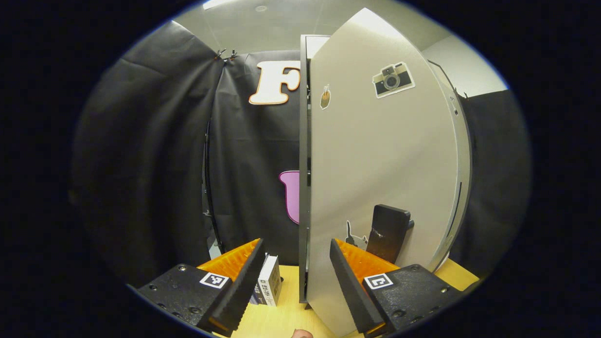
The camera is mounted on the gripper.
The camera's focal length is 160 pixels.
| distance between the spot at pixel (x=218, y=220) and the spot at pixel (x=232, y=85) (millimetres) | 749 |
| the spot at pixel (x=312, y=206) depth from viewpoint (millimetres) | 286 |
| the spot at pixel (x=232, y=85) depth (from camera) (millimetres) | 626 |
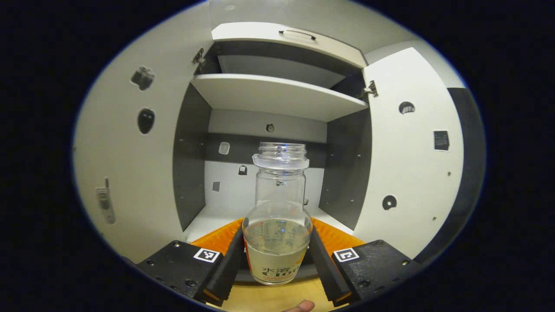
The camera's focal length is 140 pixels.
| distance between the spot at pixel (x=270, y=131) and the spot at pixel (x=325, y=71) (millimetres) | 328 |
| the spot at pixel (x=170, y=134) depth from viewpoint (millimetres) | 195 |
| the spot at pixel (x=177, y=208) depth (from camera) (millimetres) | 244 |
